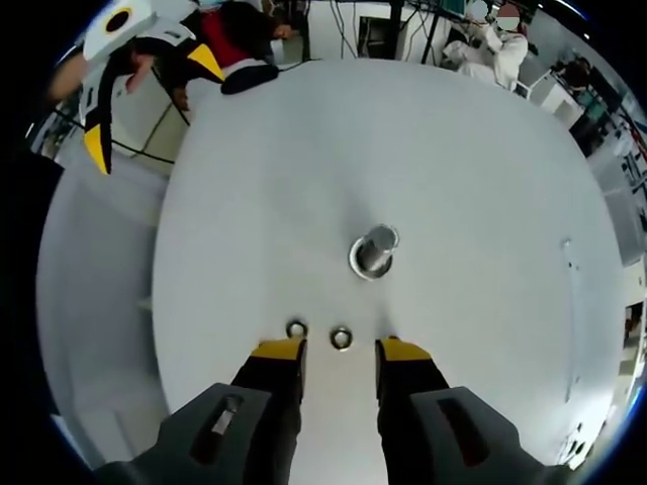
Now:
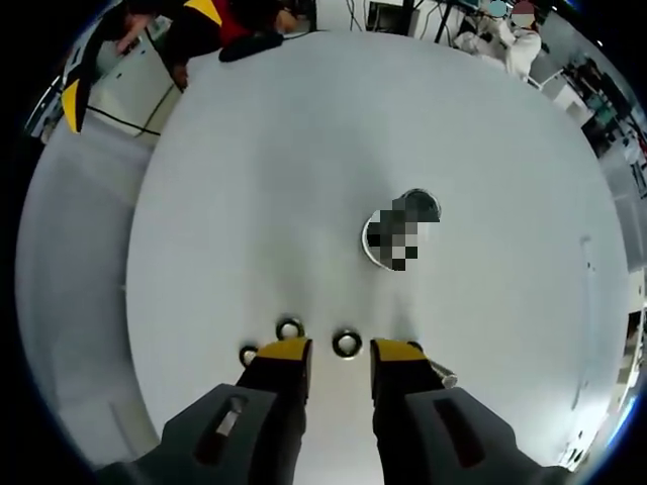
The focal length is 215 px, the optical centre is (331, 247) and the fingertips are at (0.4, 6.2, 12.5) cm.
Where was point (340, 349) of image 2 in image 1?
[336, 343]
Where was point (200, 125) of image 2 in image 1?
[211, 158]
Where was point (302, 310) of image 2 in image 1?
[306, 313]
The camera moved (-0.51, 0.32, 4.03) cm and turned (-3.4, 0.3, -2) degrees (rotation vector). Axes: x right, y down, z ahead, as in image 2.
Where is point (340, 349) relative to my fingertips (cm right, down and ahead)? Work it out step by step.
In image 1: (336, 343)
Lens distortion: small
Without the rotation = (336, 343) rotated by (3.4, -0.3, 2) degrees = (332, 328)
Shift in y = 328 - 349 = -21 px
Pixels from centre = 328 - 247 = 81 px
Depth = (focal length * move down - pixels from centre * move ahead) / shift = (215 * 0.32 - 81 * 4.03) / (-21) = (68.8 - 326.43) / (-21) = -257.63 / (-21) = 12.3 cm
Right of the camera: about 0.6 cm
Down from the camera: about 6.4 cm
Offset = (right, down, depth) - fingertips = (0.6, 6.4, 12.3) - (0.4, 6.2, 12.5) = (0.2, 0.2, -0.2) cm
Would the fingertips close on that exact spot? yes
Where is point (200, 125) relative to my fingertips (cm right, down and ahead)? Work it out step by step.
In image 1: (211, 158)
Lens distortion: too large to triangulate
Estimated depth: about 17.8 cm
Right of the camera: about -14.5 cm
Down from the camera: about -13.5 cm
Offset = (right, down, depth) - fingertips = (-14.5, -13.5, 17.8) - (0.4, 6.2, 12.5) = (-14.9, -19.7, 5.3) cm
Would the fingertips close on that exact spot? no
